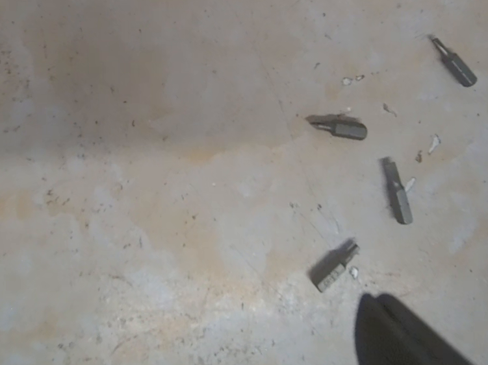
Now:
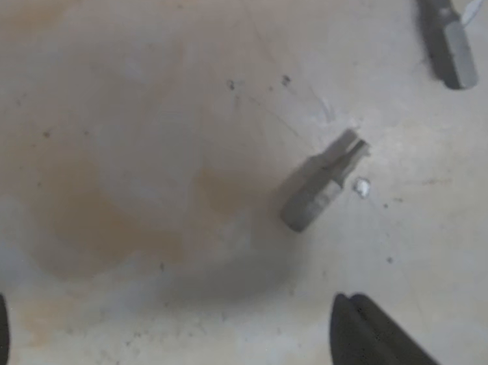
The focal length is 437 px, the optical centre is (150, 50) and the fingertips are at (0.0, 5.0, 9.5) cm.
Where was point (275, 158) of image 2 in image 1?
[311, 249]
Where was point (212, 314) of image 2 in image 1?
[266, 341]
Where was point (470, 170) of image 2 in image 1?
[409, 270]
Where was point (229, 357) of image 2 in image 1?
out of view
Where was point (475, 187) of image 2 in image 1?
[413, 281]
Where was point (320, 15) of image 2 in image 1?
[338, 177]
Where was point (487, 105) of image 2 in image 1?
[417, 235]
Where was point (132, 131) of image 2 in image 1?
[239, 222]
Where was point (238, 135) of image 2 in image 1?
[293, 233]
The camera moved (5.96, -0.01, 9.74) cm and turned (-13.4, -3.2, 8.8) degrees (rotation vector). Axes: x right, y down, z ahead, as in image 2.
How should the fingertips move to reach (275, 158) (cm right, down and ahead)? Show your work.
Same point in image 1: (311, 249)
Lens distortion: small
Corrected for the turn = (311, 249) rotated by (13.4, 3.2, -8.8) degrees = (347, 112)
Shift in x = 347 - 275 = 72 px
Pixels from centre = 347 - 150 = 197 px
Depth = (focal length · move right - pixels from centre · move ahead) / shift = (437 · 5.96 - 197 · 9.74) / 72 = (2604.52 - 1918.78) / 72 = 685.74 / 72 = 9.5 cm
Right of the camera = (x - centre x) · depth / focal length = (275 - 150) · 9.5 / 437 = 2.7 cm
Down from the camera = (y - centre y) · depth / focal length = (158 - 50) · 9.5 / 437 = 2.3 cm
From the fingertips = (right, down, depth) - fingertips = (2.7, 2.3, 9.5) - (0.0, 5.0, 9.5) = (2.7, -2.7, 0.0) cm
Is that point where the fingertips would close? no
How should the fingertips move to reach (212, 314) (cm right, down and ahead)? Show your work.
Same point in image 1: (266, 341)
Lens distortion: small, but non-square pixels can throw off triangulation
Depth ≈ 10.8 cm
Right of the camera ≈ 1.5 cm
Down from the camera ≈ 6.1 cm
From the fingertips = (right, down, depth) - fingertips = (1.5, 6.1, 10.8) - (0.0, 5.0, 9.5) = (1.5, 1.1, 1.3) cm
Is that point where the fingertips would close? maybe
